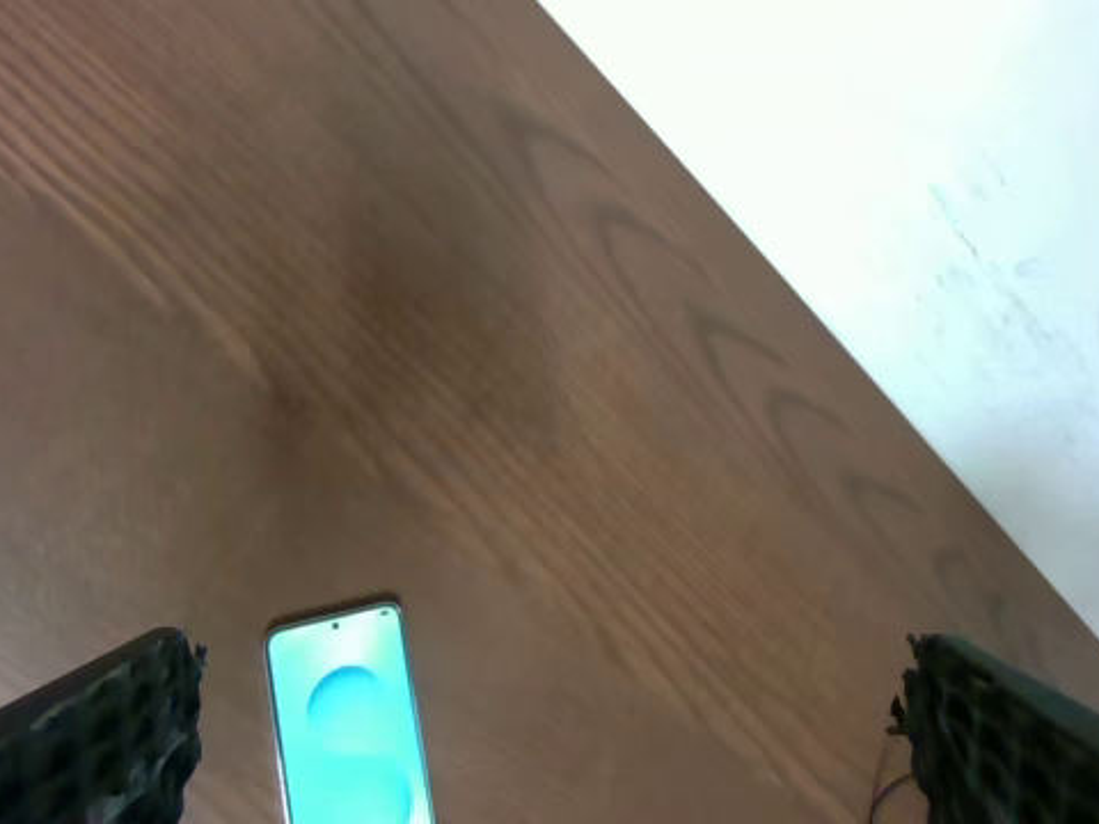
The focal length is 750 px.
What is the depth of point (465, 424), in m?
0.442
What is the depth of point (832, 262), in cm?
59.9
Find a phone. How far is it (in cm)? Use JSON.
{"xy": [346, 719], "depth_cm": 36.5}
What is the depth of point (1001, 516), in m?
0.740
